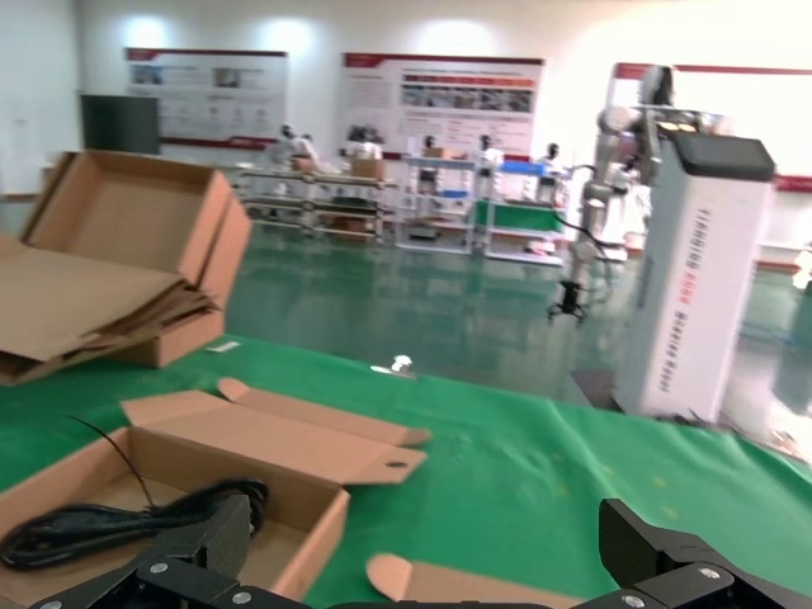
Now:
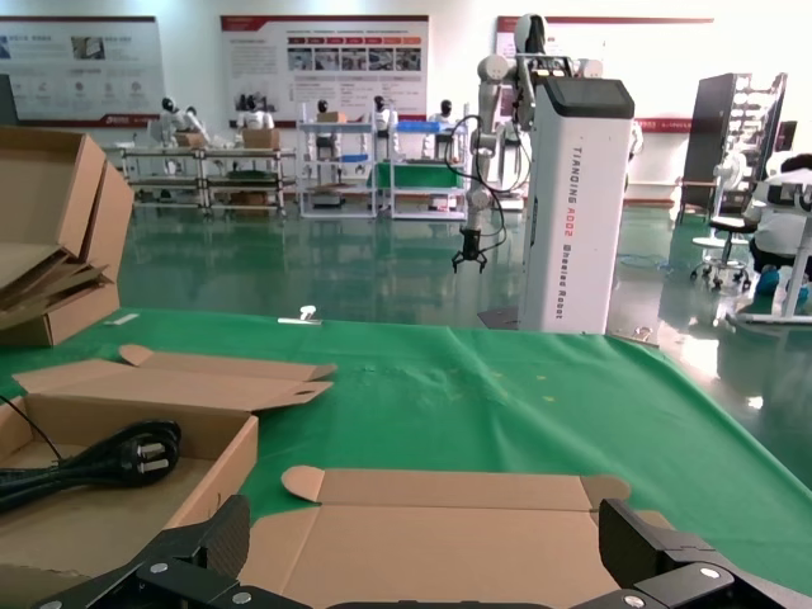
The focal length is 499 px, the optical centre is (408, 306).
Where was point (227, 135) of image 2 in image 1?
[336, 162]
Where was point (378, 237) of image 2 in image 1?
[469, 274]
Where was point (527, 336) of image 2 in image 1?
[641, 425]
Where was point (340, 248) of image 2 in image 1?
[430, 280]
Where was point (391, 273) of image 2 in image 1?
[478, 312]
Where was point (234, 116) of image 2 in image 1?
[344, 145]
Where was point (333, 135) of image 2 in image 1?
[436, 169]
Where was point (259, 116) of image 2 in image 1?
[367, 146]
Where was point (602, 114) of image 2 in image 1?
[735, 176]
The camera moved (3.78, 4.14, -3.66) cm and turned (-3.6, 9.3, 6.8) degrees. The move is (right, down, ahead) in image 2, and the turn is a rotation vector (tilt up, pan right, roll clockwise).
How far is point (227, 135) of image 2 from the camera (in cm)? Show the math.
In image 1: (336, 162)
Lens distortion: small
With the camera's turn undone = (336, 162) rotated by (3.6, -9.3, -6.8) degrees = (228, 136)
Parallax in x = 228 - 227 = 1 px, too small to triangulate
Depth ~ 598.1 cm
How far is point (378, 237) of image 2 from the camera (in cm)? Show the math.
In image 1: (469, 274)
Lens distortion: small
With the camera's turn undone = (469, 274) rotated by (3.6, -9.3, -6.8) degrees = (382, 240)
Parallax in x = 382 - 378 = 4 px, too small to triangulate
Depth ~ 484.7 cm
